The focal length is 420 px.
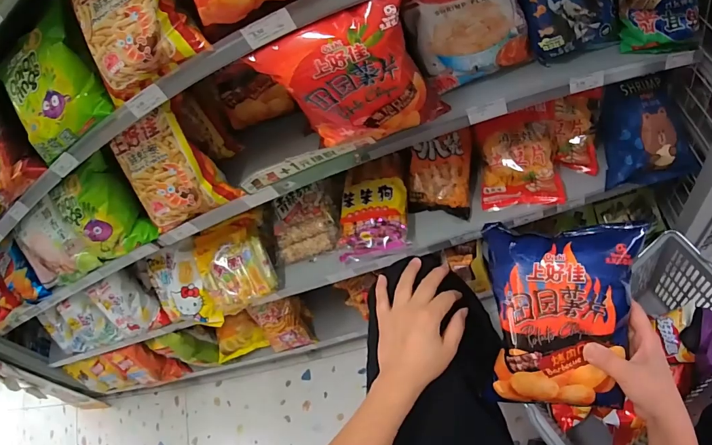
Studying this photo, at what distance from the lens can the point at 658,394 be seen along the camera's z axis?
0.315m

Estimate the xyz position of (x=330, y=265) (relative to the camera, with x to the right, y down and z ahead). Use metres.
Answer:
(-0.048, 0.079, 0.765)

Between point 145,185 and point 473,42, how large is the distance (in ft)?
1.628

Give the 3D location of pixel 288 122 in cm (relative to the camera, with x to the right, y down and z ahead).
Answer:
(-11.1, -15.7, 64.6)

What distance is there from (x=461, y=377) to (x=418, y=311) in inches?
4.10

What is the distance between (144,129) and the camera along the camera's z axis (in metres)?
0.511

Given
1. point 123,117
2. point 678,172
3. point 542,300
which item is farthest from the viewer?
point 678,172

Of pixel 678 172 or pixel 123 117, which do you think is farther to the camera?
pixel 678 172

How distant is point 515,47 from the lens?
491 millimetres

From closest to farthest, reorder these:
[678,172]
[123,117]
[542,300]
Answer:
1. [542,300]
2. [123,117]
3. [678,172]

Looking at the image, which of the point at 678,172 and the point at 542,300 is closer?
the point at 542,300

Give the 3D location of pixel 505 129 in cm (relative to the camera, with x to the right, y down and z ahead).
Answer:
(24.2, -15.6, 64.7)

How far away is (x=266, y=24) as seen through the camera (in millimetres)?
384

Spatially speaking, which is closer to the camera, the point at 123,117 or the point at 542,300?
the point at 542,300

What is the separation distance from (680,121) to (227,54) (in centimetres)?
70.4

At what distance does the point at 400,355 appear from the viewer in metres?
0.447

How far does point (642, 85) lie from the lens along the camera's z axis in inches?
21.07

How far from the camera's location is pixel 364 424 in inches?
15.91

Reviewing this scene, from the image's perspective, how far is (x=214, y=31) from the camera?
1.272 ft

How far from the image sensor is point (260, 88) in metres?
0.605

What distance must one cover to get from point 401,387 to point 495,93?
1.266ft

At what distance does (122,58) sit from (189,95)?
20.4 cm

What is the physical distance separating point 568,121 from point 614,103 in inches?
3.53
